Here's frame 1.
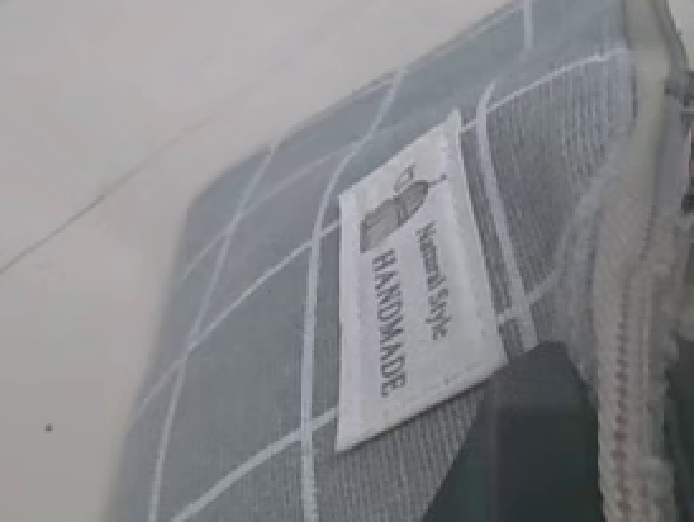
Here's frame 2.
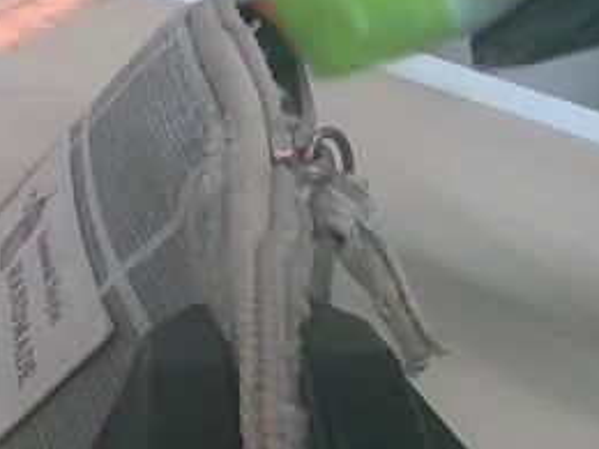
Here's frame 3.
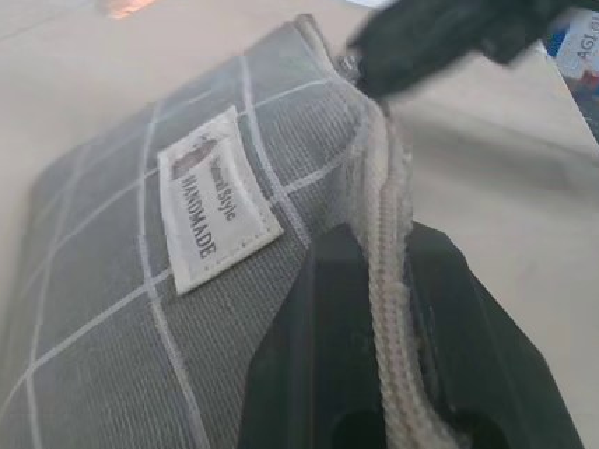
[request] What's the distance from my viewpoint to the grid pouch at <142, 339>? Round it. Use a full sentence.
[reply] Relative to the camera, the grid pouch at <142, 339> sits at a depth of 12 centimeters.
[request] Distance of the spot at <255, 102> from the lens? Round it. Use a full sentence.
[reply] In this image, the depth of the spot at <255, 102> is roughly 17 centimeters.
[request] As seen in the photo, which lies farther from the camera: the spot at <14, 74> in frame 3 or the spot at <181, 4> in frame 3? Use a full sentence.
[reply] Depth comparison of the spot at <14, 74> in frame 3 and the spot at <181, 4> in frame 3: the farther is the spot at <181, 4> in frame 3.
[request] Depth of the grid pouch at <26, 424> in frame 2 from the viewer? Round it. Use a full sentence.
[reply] The distance from the camera to the grid pouch at <26, 424> in frame 2 is 12 centimeters.
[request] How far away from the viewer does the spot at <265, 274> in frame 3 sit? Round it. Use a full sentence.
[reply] Along the camera's viewing axis, the spot at <265, 274> in frame 3 is 12 centimeters out.
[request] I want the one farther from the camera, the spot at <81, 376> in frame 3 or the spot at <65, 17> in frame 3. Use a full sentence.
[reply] Between the spot at <81, 376> in frame 3 and the spot at <65, 17> in frame 3, the object deeper in the scene is the spot at <65, 17> in frame 3.
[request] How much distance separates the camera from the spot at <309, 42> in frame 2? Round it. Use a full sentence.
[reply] The spot at <309, 42> in frame 2 is at a depth of 16 centimeters.
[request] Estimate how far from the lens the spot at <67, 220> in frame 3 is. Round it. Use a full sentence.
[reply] The distance between the lens and the spot at <67, 220> in frame 3 is 18 centimeters.
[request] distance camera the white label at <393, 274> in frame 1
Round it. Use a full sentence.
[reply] Measured from the camera, the white label at <393, 274> in frame 1 is 14 centimeters away.
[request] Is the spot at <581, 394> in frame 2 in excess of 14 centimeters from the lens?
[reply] yes
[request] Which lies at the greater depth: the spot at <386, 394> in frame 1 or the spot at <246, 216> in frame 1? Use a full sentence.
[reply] Ranking the spot at <386, 394> in frame 1 and the spot at <246, 216> in frame 1 by depth, the farther comes out as the spot at <246, 216> in frame 1.
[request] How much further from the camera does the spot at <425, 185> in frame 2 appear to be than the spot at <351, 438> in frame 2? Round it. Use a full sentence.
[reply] The offset in depth of the spot at <425, 185> in frame 2 relative to the spot at <351, 438> in frame 2 is 40 centimeters.
